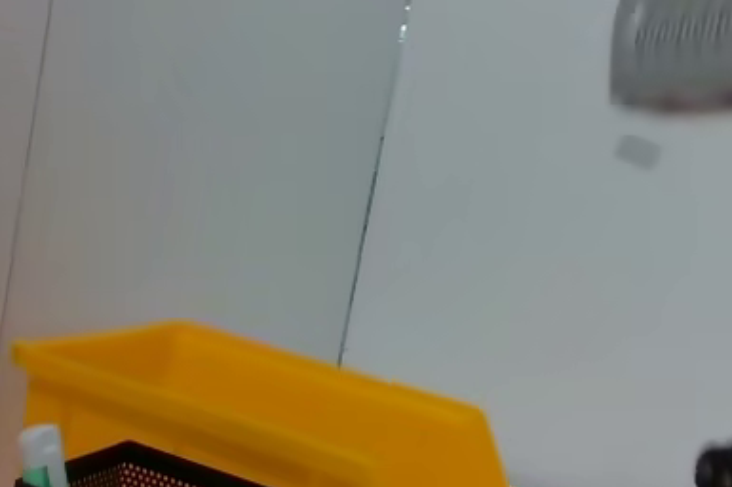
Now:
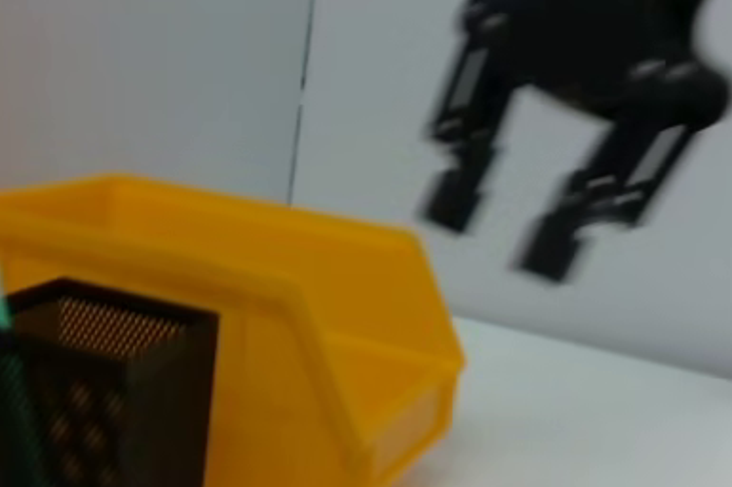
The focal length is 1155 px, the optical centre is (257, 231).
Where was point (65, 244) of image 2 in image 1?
[129, 401]
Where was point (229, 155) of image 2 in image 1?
[287, 301]
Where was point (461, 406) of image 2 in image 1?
out of view
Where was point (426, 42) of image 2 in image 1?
[493, 202]
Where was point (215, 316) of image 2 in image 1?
out of view
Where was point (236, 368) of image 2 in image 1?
out of view
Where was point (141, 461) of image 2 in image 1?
out of view
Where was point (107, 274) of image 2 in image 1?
[169, 436]
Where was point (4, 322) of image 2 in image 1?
out of view
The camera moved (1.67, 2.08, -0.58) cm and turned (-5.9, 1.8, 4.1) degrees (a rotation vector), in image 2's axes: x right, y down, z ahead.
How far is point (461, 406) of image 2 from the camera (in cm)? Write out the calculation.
In image 1: out of view, so can't triangulate
Depth by eye ~ 70.1 cm
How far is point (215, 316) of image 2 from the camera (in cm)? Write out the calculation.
In image 1: out of view, so can't triangulate
Depth by eye ~ 43.2 cm
